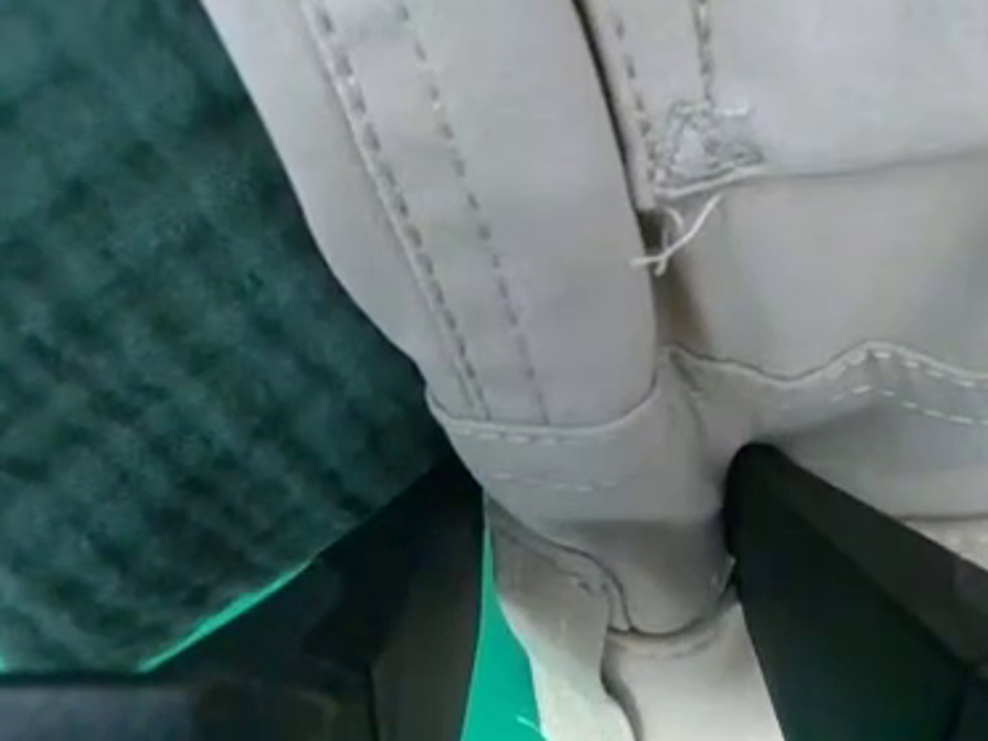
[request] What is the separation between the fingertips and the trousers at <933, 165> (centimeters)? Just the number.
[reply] 5.3
